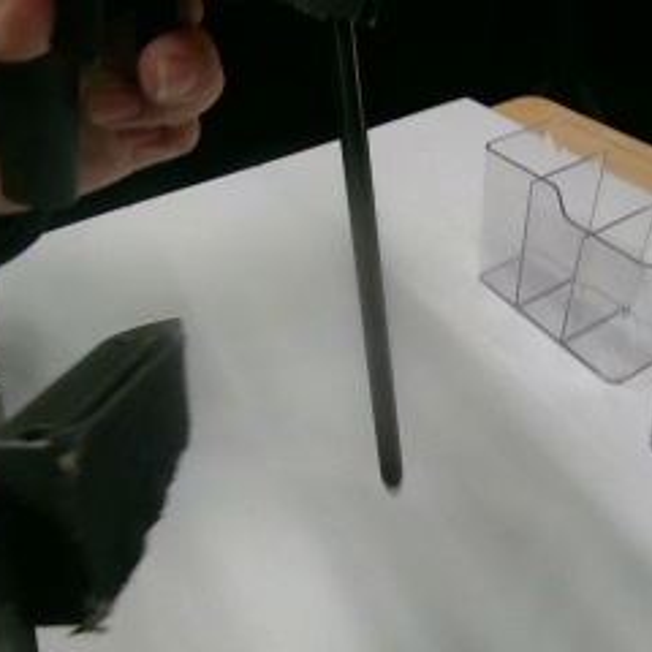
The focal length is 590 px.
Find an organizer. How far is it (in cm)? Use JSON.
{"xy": [585, 183], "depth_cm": 35.7}
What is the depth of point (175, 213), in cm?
51.4
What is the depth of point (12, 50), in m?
0.151
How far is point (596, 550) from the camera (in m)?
0.270
